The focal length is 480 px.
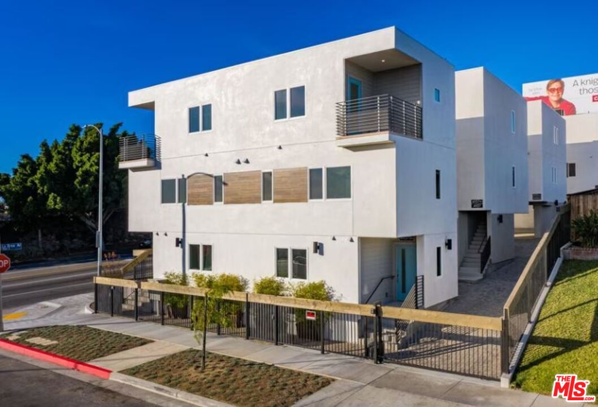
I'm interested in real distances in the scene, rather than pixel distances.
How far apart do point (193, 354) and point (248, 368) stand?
2.27m

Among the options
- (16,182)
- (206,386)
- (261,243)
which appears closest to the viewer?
(206,386)

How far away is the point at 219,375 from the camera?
40.0ft

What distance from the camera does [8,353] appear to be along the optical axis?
51.1 ft

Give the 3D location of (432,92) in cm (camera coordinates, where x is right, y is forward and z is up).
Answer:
(515, 1852, 428)

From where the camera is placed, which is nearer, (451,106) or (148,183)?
(451,106)

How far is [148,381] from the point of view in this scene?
12070 millimetres

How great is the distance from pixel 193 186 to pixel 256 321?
834 cm

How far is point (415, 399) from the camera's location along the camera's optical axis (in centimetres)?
1023

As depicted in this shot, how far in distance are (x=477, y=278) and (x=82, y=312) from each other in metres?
18.2

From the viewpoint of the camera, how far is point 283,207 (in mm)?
18641

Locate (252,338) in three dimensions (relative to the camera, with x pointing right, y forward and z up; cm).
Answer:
(-150, 1570, -440)

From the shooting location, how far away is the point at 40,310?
22375mm

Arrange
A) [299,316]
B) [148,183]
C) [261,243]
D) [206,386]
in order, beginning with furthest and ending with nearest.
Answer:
1. [148,183]
2. [261,243]
3. [299,316]
4. [206,386]

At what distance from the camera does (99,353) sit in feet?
47.7

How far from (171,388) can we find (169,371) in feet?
4.02

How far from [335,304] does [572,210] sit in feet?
44.9

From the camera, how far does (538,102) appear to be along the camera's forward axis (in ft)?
107

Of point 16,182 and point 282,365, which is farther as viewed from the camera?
point 16,182

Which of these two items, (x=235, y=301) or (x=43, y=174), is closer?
(x=235, y=301)

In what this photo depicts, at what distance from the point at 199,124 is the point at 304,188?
6691 mm

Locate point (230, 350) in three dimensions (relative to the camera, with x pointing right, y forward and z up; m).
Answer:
(-2.06, 14.45, -4.41)

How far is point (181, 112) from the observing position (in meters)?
22.4
